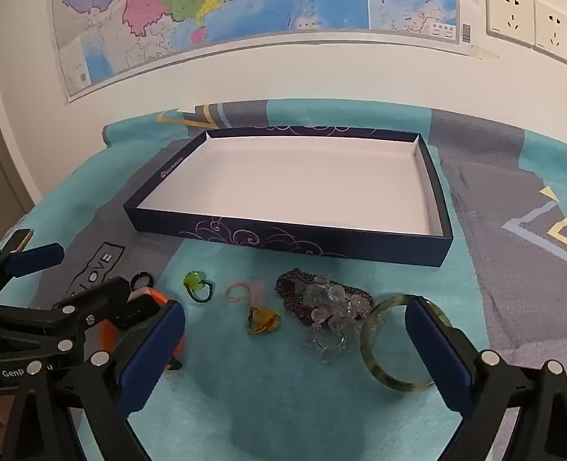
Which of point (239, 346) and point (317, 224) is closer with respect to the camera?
point (239, 346)

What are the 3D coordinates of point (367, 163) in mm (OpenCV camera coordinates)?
(98, -78, 299)

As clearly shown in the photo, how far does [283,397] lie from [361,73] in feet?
1.316

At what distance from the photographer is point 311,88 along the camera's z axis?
376mm

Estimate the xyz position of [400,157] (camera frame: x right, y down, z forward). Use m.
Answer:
(0.144, -0.091, 0.304)

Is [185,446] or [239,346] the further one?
[239,346]

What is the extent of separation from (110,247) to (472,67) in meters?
0.524

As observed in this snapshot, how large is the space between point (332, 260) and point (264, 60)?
0.340 metres

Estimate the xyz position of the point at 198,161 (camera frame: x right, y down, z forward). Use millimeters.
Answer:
(-116, -93, 347)

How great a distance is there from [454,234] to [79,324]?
274 mm

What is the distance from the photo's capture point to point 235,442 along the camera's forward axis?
0.113m

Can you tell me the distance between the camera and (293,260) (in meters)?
0.208

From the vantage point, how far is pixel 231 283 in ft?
0.649

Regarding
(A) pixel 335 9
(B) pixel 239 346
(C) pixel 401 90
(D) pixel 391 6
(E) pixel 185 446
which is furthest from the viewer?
(C) pixel 401 90

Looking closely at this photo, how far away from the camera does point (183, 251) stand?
0.753ft

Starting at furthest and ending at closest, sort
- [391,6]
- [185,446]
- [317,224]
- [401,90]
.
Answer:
[401,90]
[391,6]
[317,224]
[185,446]

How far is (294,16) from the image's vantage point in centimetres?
30.4

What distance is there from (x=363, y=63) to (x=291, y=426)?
42.2cm

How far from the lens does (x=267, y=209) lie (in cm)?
25.7

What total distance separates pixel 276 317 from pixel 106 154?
0.541m

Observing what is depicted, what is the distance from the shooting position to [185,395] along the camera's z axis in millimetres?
136

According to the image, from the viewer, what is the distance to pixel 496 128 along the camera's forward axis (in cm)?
29.5

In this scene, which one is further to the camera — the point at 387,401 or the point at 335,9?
the point at 335,9
